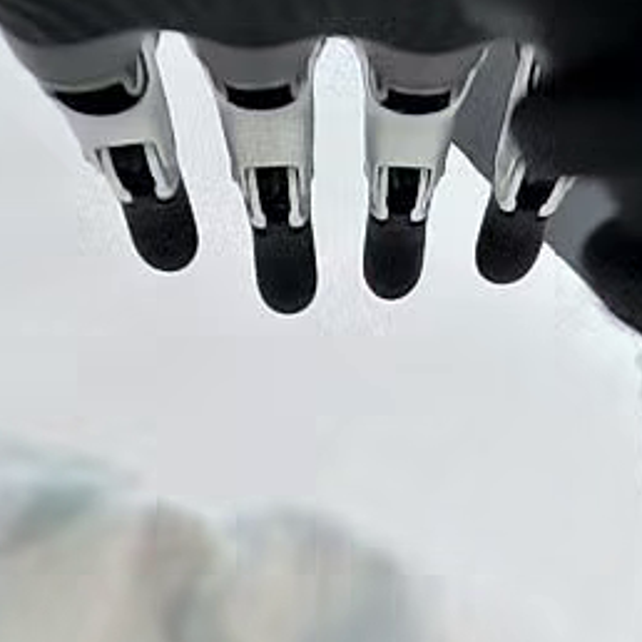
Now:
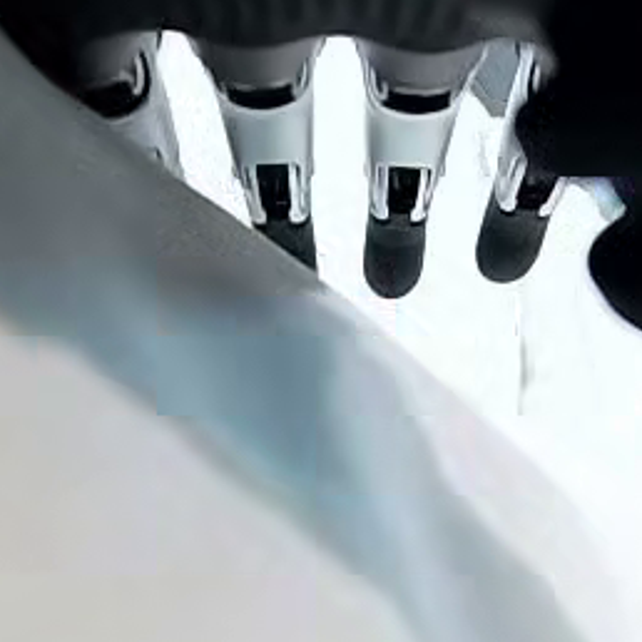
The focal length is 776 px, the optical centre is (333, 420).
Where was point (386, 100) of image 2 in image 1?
on the gripper
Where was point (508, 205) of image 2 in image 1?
on the gripper
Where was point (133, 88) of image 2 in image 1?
on the gripper
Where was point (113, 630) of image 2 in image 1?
out of view
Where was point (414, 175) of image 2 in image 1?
on the gripper
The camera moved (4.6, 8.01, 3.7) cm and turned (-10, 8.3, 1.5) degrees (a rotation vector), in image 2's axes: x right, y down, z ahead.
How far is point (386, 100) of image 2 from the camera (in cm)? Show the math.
In image 1: it moves with the camera, so can't triangulate
Estimated depth ≈ 12.2 cm
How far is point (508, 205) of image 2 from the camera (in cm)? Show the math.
In image 1: it moves with the camera, so can't triangulate
Estimated depth ≈ 14.6 cm
